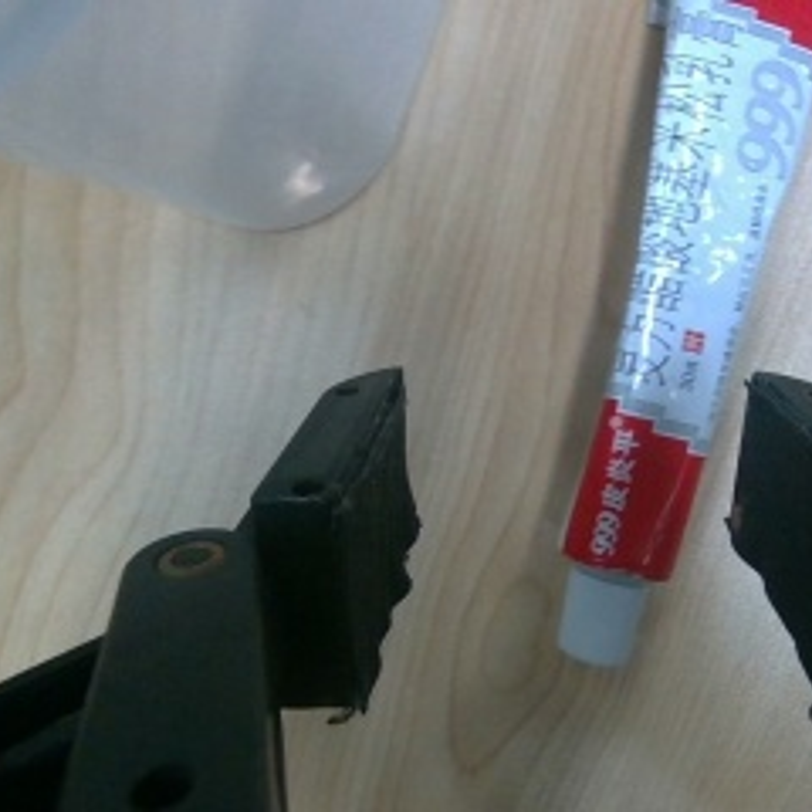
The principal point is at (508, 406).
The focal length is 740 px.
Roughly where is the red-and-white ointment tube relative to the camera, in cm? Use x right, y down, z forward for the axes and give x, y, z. (4.1, -6.3, 12.8)
